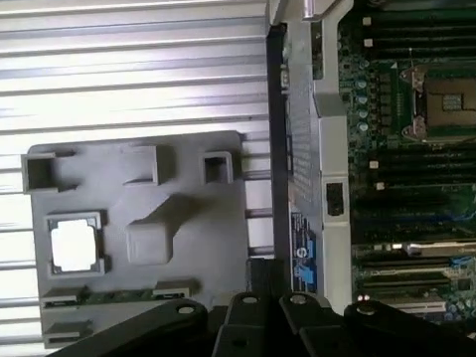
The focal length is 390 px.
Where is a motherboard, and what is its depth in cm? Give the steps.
Pixel: (447, 90)
Edges: (445, 10), (453, 320)
Size in pixels = sqrt((453 - 445)**2 + (320 - 10)**2) = 310 px
True size ~ 30.7 cm
Depth = focal length * true size / size in pixels = 390 * 30.7 / 310 = 38.6 cm
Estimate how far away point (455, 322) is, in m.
0.383
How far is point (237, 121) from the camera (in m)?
0.401
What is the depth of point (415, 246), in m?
0.318
